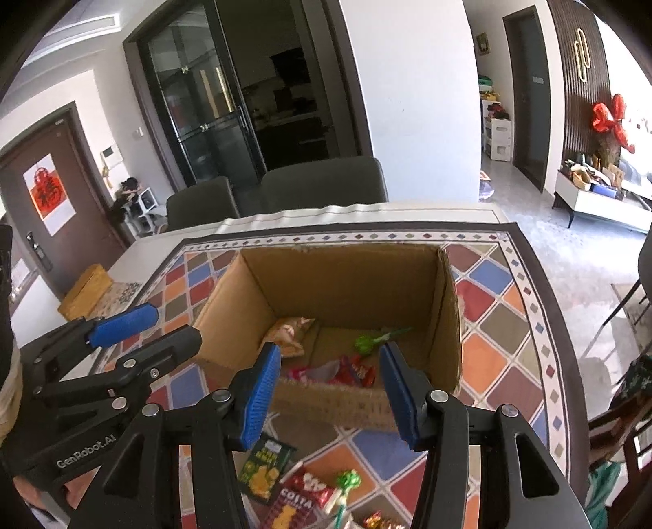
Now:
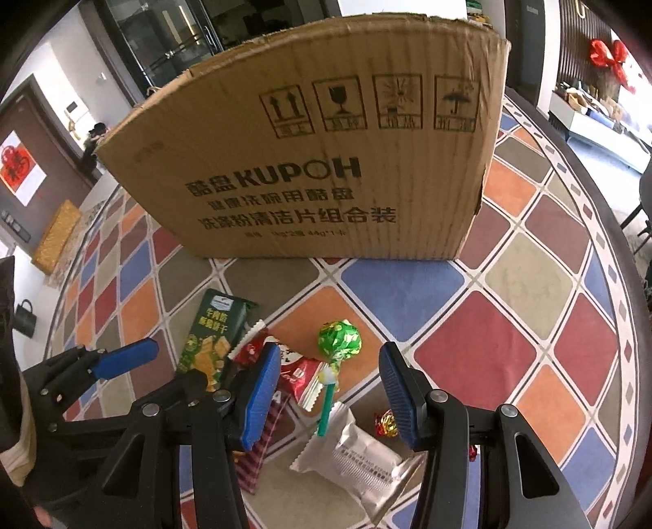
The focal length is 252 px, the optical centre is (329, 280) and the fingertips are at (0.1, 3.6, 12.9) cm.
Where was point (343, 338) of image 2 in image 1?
[351, 480]
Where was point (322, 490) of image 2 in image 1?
out of view
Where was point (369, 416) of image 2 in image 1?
[361, 517]
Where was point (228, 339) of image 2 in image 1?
[278, 469]
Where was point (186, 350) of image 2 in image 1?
[245, 470]
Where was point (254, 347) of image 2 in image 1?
[297, 478]
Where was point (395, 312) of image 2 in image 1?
[382, 464]
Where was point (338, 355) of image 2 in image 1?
[347, 489]
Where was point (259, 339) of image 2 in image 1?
[300, 473]
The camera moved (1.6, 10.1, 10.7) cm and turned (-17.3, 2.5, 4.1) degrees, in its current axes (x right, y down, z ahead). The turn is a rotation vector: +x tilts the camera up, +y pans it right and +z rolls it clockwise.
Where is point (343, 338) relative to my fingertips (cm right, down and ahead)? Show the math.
Same point in image 1: (351, 480)
Lens distortion: too large to triangulate
Estimated depth ~ 13.8 cm
Right of the camera = (x - centre x) * depth / focal length = (343 - 329) * 13.8 / 252 = 0.8 cm
Down from the camera = (y - centre y) * depth / focal length = (338 - 280) * 13.8 / 252 = 3.2 cm
From the fingertips = (right, down, depth) - fingertips = (0.8, 3.2, 13.8) - (0.1, 3.6, 12.9) = (0.7, -0.4, 0.9) cm
Between the fingers? maybe
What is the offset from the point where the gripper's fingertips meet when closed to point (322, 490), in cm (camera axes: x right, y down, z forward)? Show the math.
Same point in image 1: out of view, so can't triangulate
Estimated depth ~ 11.4 cm
Right of the camera ~ -0.4 cm
Down from the camera ~ 13.0 cm
From the fingertips = (right, down, depth) - fingertips = (-0.4, 13.0, 11.4) - (0.1, 3.6, 12.9) = (-0.5, 9.4, -1.5) cm
Between the fingers? no
